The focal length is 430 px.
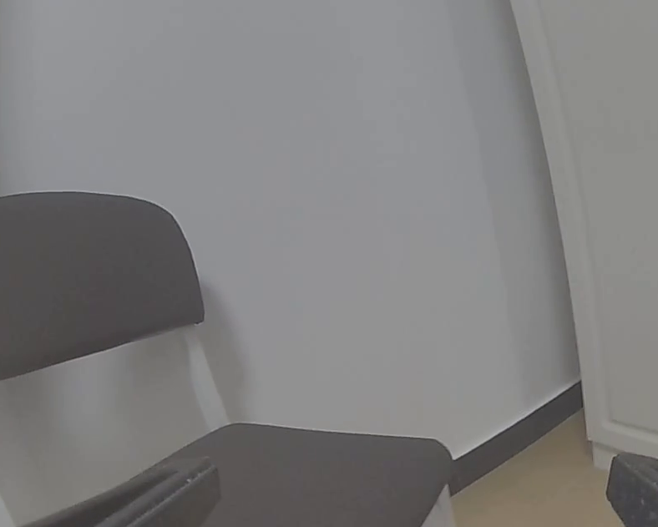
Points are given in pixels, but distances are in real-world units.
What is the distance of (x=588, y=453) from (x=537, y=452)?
0.137 metres

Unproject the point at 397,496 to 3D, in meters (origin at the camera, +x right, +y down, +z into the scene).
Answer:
(0.056, 0.212, 0.361)

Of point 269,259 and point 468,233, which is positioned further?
point 468,233

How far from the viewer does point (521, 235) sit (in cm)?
104.8

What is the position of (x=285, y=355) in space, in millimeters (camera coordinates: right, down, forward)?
(-85, 173, 815)

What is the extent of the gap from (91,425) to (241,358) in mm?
286

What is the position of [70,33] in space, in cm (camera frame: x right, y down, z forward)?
(-47.5, -39.7, 66.9)

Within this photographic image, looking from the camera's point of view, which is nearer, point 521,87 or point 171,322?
point 171,322

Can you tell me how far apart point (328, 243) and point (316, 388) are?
0.939 ft

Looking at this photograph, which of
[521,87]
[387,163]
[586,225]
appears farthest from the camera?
[521,87]

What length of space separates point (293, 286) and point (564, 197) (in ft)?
1.873

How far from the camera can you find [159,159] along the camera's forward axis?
736 mm

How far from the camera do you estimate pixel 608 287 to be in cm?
72.8

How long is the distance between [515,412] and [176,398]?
826mm

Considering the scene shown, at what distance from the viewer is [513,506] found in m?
0.839

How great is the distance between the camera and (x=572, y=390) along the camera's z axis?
1.113 metres

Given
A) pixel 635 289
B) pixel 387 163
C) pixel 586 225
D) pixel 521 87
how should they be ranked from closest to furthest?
pixel 635 289 → pixel 586 225 → pixel 387 163 → pixel 521 87

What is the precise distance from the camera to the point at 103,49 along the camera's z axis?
0.691m

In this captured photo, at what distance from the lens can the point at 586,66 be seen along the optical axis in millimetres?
657

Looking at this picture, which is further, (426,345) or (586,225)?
(426,345)

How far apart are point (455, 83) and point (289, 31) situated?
424 millimetres

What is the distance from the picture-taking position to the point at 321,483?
41.3cm

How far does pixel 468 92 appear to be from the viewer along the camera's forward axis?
98.8 centimetres
